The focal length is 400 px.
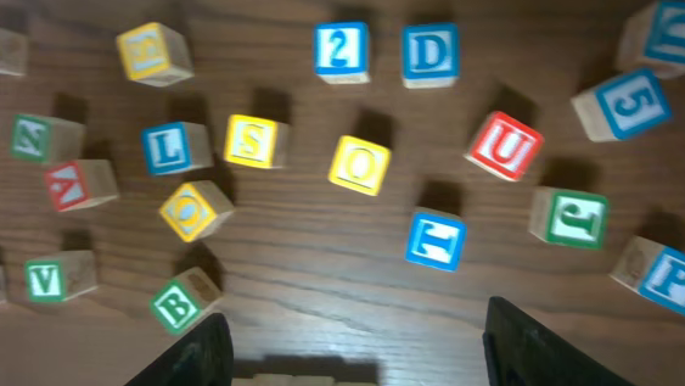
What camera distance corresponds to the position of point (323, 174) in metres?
0.271

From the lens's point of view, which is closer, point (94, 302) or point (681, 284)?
point (681, 284)

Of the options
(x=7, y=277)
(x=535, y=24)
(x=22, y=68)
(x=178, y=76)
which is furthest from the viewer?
(x=7, y=277)

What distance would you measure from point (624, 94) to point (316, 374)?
26.2cm

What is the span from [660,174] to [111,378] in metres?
0.418

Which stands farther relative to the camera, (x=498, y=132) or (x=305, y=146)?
(x=305, y=146)

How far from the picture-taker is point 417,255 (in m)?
0.234

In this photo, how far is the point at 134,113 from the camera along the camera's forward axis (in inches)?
11.47

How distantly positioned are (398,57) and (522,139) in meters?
0.094

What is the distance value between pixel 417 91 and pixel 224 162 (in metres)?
0.142

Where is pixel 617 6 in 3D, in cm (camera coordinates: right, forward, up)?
(16.4, 23.2, 11.1)

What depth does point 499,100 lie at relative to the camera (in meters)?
0.247

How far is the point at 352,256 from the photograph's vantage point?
272 millimetres

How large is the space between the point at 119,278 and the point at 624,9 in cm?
39.0

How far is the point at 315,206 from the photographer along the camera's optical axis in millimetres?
274

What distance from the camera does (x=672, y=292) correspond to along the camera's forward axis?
0.212m

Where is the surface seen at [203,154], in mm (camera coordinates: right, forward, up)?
(-95, 272, 27)

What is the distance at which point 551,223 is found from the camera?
0.220m

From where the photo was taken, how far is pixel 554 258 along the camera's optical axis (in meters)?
0.250

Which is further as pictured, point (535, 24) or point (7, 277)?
point (7, 277)

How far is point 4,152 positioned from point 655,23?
17.70 inches

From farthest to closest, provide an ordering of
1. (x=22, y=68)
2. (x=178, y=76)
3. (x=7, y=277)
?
(x=7, y=277)
(x=22, y=68)
(x=178, y=76)

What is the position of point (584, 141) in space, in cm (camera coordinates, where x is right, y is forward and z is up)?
(15.0, 24.1, 3.2)
